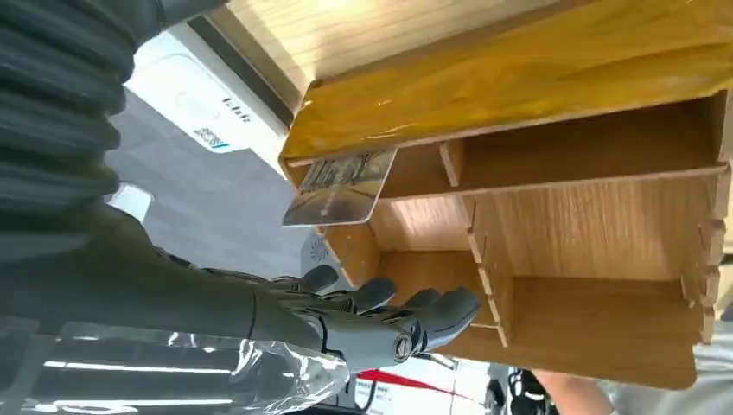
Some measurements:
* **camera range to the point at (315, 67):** 0.231 m.
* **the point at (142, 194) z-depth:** 2.682 m.
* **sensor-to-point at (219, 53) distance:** 0.224 m.
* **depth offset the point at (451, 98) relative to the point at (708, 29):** 0.048 m.
